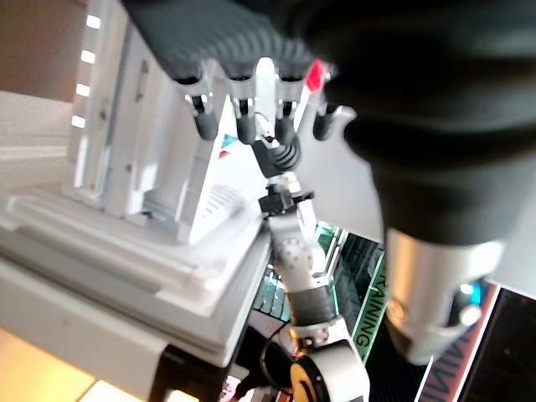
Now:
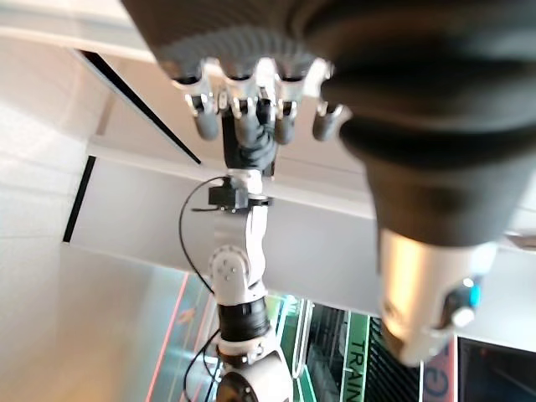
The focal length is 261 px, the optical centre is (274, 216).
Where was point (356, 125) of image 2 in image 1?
on the gripper
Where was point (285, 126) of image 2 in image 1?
moved
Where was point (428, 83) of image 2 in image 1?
on the gripper
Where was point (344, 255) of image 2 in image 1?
hidden
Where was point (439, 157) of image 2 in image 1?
on the gripper
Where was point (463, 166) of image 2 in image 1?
on the gripper
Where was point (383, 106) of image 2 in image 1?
on the gripper
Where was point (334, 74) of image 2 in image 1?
on the gripper
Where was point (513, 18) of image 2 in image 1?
on the gripper
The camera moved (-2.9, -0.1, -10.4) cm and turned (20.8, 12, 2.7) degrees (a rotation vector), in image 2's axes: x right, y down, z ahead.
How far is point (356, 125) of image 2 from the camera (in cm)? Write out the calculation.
Match in image 1: it moves with the camera, so can't triangulate
Estimated depth ~ 7.5 cm
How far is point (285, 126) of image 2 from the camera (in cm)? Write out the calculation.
Match in image 1: it moved, so can't triangulate
Estimated depth ~ 21.1 cm
